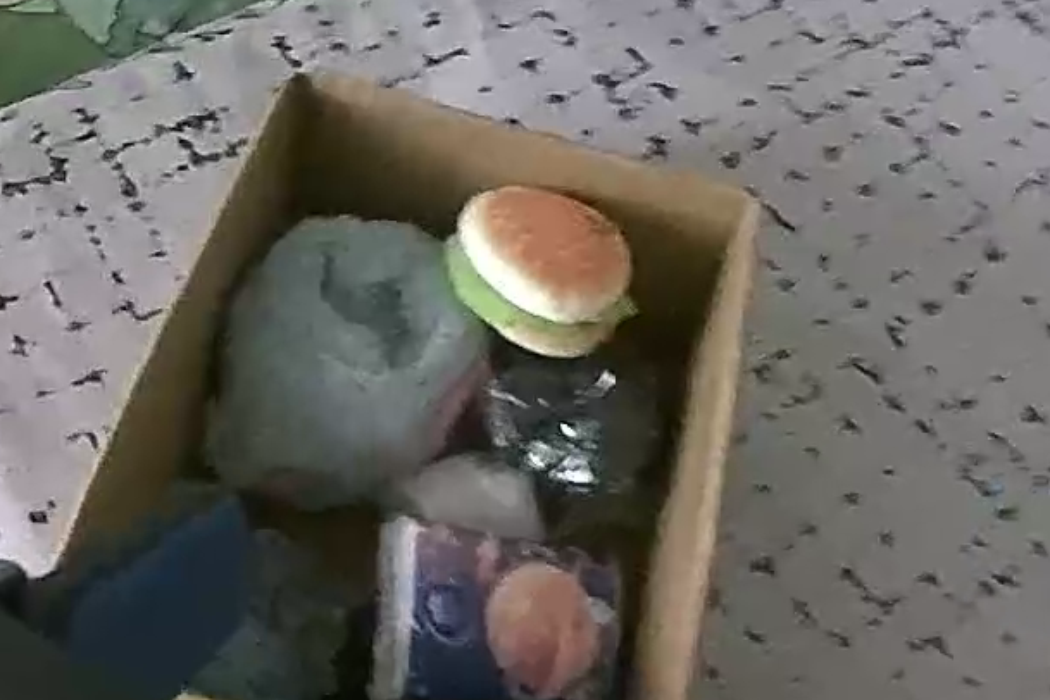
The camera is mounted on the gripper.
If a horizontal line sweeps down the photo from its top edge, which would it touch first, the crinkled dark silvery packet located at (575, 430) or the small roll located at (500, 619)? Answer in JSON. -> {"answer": "the crinkled dark silvery packet"}
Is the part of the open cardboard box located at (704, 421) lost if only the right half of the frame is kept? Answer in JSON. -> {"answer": "no"}
